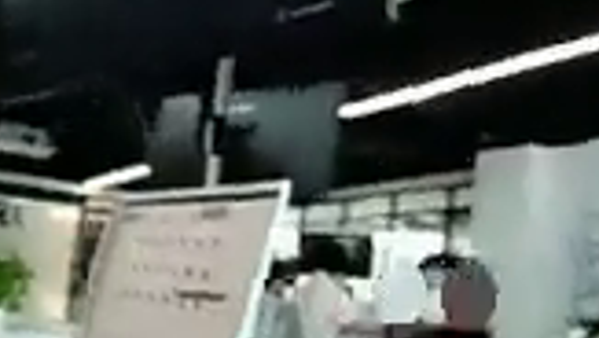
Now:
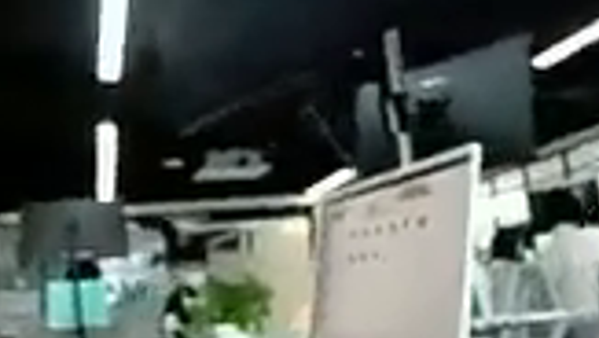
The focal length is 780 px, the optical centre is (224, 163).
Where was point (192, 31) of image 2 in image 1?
[31, 9]
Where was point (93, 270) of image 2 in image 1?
out of view
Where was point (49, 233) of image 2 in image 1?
out of view
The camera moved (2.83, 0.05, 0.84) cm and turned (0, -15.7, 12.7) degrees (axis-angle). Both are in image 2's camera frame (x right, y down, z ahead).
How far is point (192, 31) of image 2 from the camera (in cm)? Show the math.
Same point in image 1: (31, 9)
Lens distortion: too large to triangulate
Depth by eye ≈ 100.3 cm
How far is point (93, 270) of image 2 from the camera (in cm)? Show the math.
Same point in image 1: out of view, so can't triangulate
Depth by eye ≈ 423.4 cm
